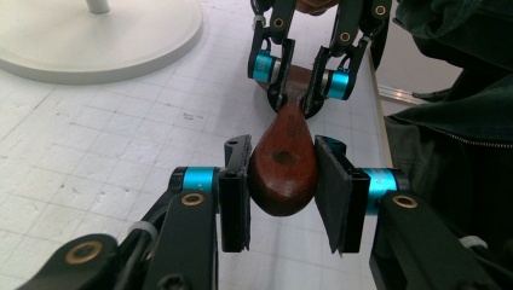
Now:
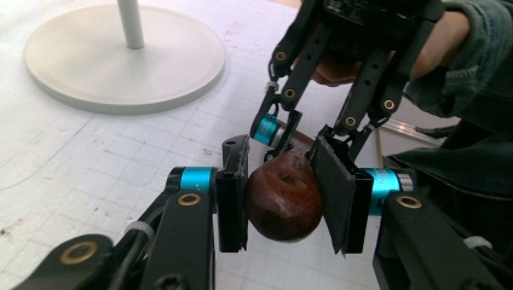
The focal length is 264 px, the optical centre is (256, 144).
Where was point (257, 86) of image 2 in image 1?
[240, 45]
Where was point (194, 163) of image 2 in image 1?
[173, 129]
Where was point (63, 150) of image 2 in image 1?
[21, 126]
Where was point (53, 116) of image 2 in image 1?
[8, 90]
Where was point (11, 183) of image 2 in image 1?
out of view
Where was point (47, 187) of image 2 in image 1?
[3, 167]
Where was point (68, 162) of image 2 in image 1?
[27, 138]
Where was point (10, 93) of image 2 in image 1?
out of view
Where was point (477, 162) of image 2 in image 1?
[485, 109]
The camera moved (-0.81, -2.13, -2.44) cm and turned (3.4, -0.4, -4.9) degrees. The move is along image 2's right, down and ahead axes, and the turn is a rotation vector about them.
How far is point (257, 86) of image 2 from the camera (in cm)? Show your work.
Match in image 1: (240, 45)
Lens distortion: small
With the camera's turn undone = (240, 45) rotated by (-3.4, 0.4, 4.9) degrees = (250, 62)
Parallax in y = 62 − 86 = -24 px
Pixels from centre = 62 − 144 = -82 px
Depth = (focal length × move down − pixels from centre × move ahead) ÷ parallax = (264 × (-2.13) − (-82) × (-2.44)) ÷ (-24) = (-562.32 − 200.08) ÷ (-24) = -762.4 ÷ (-24) = 31.8 cm
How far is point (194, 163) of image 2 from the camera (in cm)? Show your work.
Match in image 1: (173, 129)
Lens distortion: small
With the camera's turn undone = (173, 129) rotated by (-3.4, 0.4, 4.9) degrees = (176, 138)
Parallax in y = 138 − 163 = -25 px
Pixels from centre = 138 − 144 = -6 px
Depth = (focal length × move down − pixels from centre × move ahead) ÷ parallax = (264 × (-2.13) − (-6) × (-2.44)) ÷ (-25) = (-562.32 − 14.64) ÷ (-25) = -576.96 ÷ (-25) = 23.1 cm
